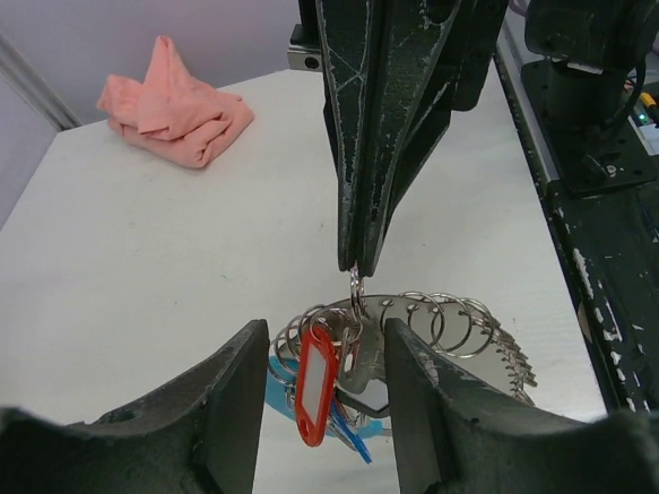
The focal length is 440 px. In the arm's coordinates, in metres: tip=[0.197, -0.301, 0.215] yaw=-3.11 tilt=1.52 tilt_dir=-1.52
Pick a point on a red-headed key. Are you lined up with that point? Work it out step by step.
Red-headed key: pixel (318, 362)
Going straight down, the gripper lands at: (331, 337)
Offset right in the picture ≈ -0.005 m
Offset up in the picture ≈ -0.008 m
Picture right, in the arm's axes = (cos(yaw), sin(yaw)) = (cos(-3.11), sin(-3.11)) = (-1.000, -0.032)
Picture up, in the arm's axes = (-sin(yaw), cos(yaw)) = (0.032, -1.000)
Move = offset right × picture right + offset up × picture up = -0.005 × (-1.000, -0.032) + (-0.008) × (0.032, -1.000) = (0.005, 0.008) m
New position = tip + move = (0.197, -0.301) + (0.005, 0.008) = (0.202, -0.293) m
Distance to move = √(0.005² + 0.008²) = 0.009 m
Lined up (within 0.02 m)? 0.009 < 0.02, so yes
